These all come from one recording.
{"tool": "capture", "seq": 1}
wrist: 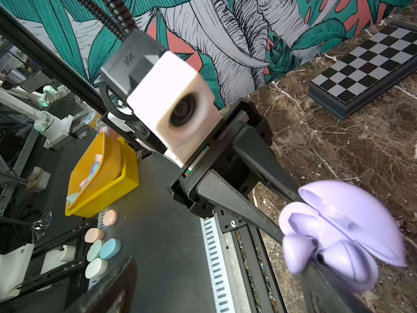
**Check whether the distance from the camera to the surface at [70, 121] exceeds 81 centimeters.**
Yep.

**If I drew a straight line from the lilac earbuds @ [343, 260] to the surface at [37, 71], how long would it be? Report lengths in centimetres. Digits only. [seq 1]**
82.2

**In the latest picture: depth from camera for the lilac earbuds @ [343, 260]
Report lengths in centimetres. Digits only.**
7.7

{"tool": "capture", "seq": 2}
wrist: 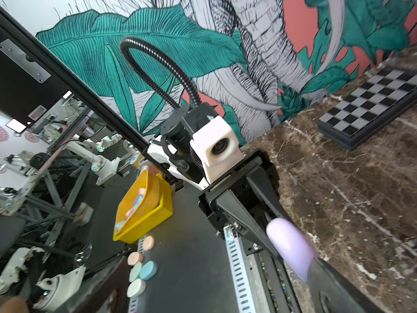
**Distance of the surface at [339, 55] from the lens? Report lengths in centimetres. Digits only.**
59.3

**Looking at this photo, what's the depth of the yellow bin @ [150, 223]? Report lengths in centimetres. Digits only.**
69.3

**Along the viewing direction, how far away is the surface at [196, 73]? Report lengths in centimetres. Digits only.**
57.9

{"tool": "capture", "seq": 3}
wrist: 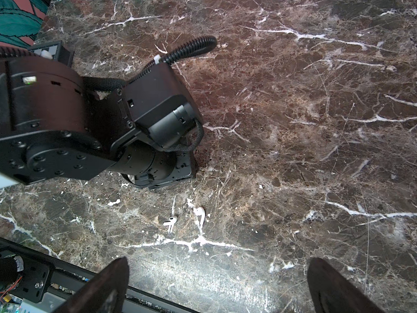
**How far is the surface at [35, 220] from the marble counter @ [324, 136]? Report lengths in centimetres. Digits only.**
68.3

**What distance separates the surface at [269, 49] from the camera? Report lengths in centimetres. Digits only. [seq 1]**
55.4

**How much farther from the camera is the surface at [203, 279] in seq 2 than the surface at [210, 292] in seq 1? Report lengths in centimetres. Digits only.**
11.8

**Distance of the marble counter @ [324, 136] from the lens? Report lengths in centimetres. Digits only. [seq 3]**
34.5

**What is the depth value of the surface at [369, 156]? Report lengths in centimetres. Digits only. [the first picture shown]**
36.1

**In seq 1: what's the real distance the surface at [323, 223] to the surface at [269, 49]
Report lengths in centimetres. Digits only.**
58.7

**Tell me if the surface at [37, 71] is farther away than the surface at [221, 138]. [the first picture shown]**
Yep.

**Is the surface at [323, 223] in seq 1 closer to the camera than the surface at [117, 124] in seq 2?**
Yep.

